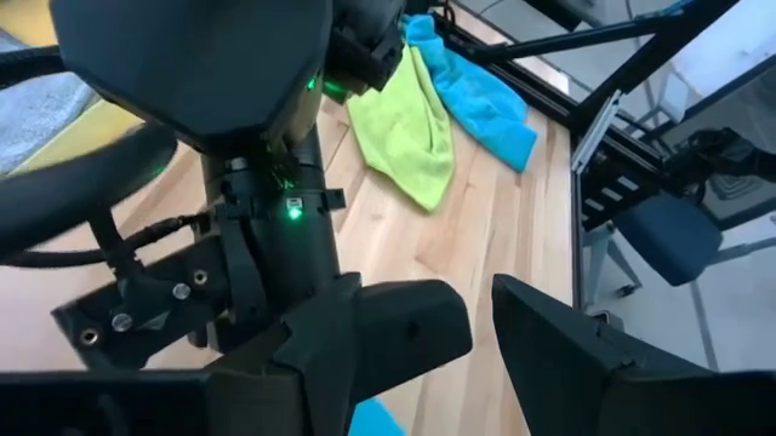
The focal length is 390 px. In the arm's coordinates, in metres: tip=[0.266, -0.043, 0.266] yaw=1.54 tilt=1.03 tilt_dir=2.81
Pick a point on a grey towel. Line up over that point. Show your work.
Grey towel: at (44, 102)
Going straight down, the gripper lands at: (252, 421)
Offset right in the image ≈ -0.228 m
Offset up in the image ≈ 0.231 m
Image right, in the arm's axes = (cos(yaw), sin(yaw)) = (cos(1.54), sin(1.54)) = (0.031, 1.000)
Image up, in the arm's axes = (-sin(yaw), cos(yaw)) = (-1.000, 0.031)
Move = offset right * image right + offset up * image up = -0.228 * (0.031, 1.000) + 0.231 * (-1.000, 0.031) = (-0.238, -0.221) m
Goal = tip + move = (0.266, -0.043) + (-0.238, -0.221) = (0.028, -0.264) m
Length of the move = sqrt((-0.238)^2 + (-0.221)^2) = 0.325 m
Lined up before moving (within 0.02 m)? 0.325 >= 0.02, so no
